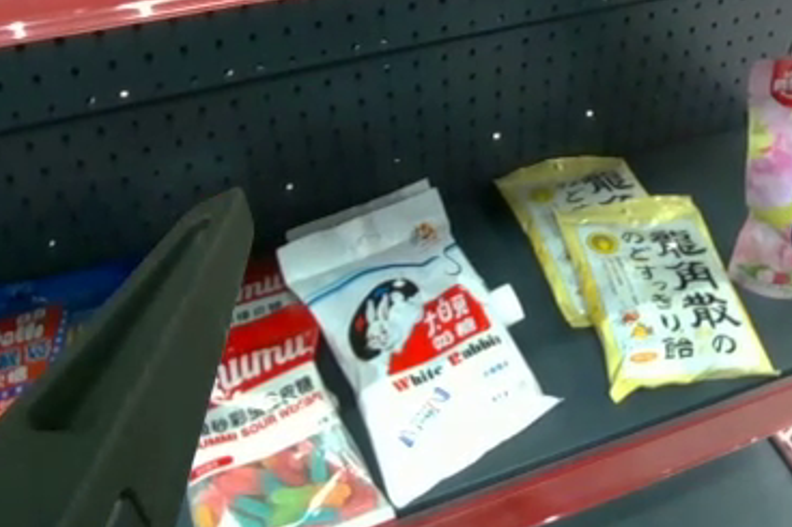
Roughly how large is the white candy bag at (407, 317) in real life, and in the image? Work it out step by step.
Actual span ~ 21.2 cm
Endpoints: (357, 217), (477, 457)
Apparent span = sqrt((477 - 357)**2 + (457 - 217)**2) = 268 px
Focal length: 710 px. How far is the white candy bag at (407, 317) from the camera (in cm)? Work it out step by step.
Depth = focal length * actual span / apparent span = 710 * 21.2 / 268 = 56.2 cm
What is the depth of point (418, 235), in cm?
58.3
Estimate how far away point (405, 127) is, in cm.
61.5
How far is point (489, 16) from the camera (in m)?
0.577
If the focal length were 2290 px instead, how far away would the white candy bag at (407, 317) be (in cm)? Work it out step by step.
Depth = focal length * actual span / apparent span = 2290 * 21.2 / 268 = 181.1 cm
